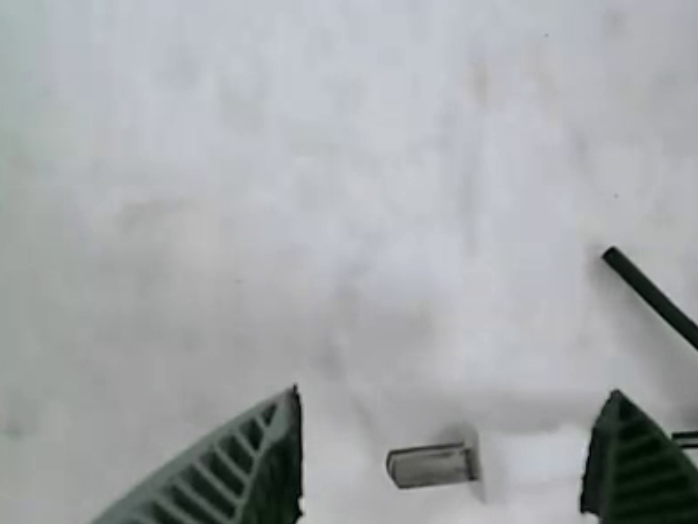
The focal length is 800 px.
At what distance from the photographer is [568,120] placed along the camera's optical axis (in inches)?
6.49

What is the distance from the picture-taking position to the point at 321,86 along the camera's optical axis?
0.559 ft

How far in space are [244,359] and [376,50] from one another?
0.231 ft

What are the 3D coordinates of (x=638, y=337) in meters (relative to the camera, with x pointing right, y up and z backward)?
(0.057, -0.015, -0.159)

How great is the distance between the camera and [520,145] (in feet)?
0.543

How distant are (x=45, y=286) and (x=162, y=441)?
0.137 feet

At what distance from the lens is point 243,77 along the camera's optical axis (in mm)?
172

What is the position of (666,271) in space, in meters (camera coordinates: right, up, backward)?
(0.063, -0.002, -0.160)

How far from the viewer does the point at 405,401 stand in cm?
16.2

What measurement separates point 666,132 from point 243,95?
0.088 metres

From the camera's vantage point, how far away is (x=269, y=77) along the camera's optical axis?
0.563ft

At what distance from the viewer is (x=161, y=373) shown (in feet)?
0.551

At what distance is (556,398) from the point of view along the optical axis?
160 mm

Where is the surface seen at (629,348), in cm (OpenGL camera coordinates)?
(5.6, -1.7, -15.9)

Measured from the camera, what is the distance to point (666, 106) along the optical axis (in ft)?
0.536

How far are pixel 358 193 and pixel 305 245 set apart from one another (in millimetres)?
15

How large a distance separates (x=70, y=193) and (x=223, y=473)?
0.090 m

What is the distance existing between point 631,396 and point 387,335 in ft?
0.162
